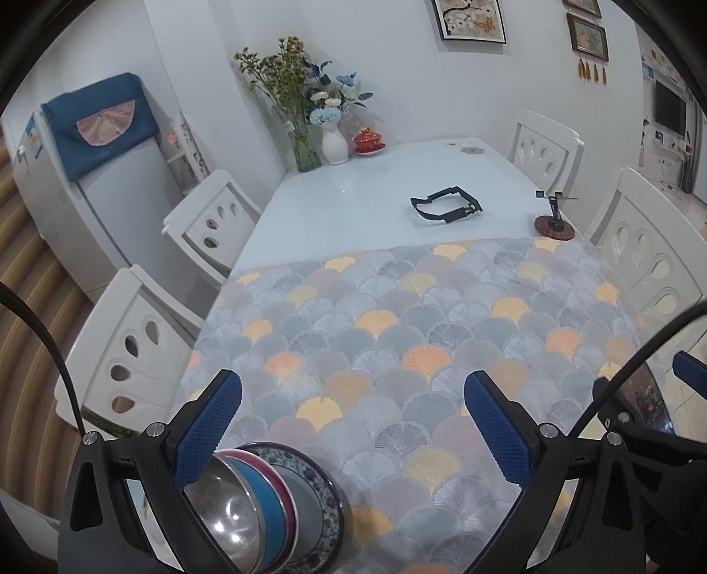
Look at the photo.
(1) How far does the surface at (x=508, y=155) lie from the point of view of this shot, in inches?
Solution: 29.7 in
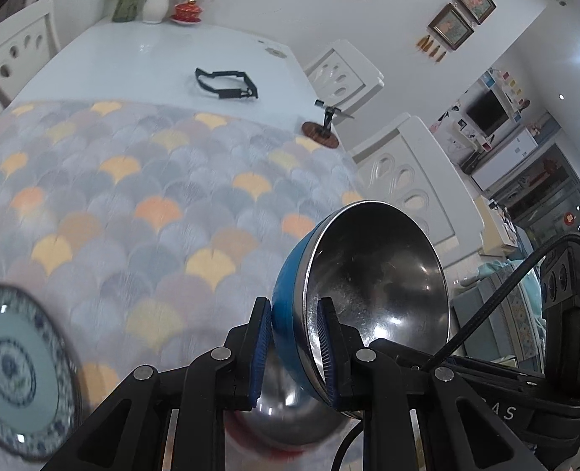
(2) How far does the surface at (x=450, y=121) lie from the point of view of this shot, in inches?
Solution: 121.2 in
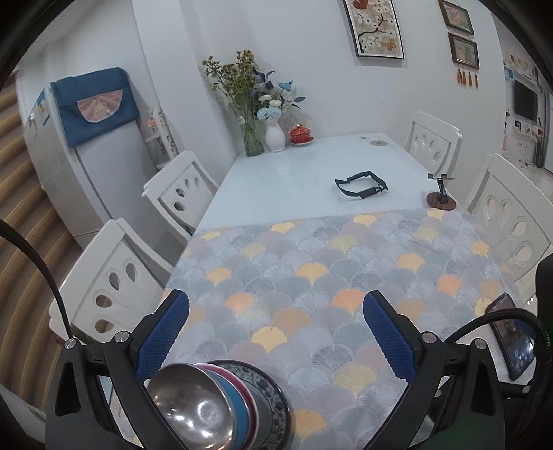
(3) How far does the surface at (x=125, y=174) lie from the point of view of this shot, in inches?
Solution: 35.1 in
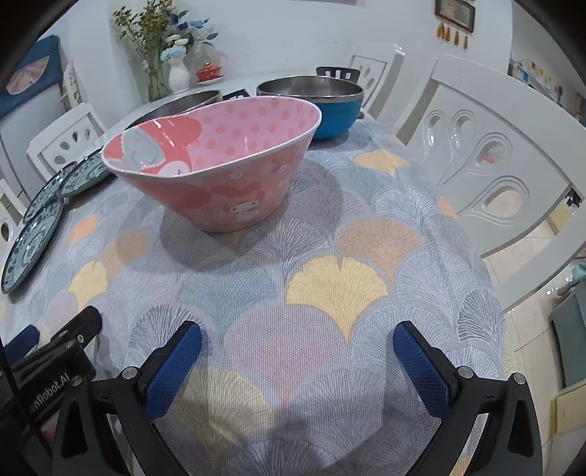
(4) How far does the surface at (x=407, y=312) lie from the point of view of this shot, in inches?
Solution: 3.7 in
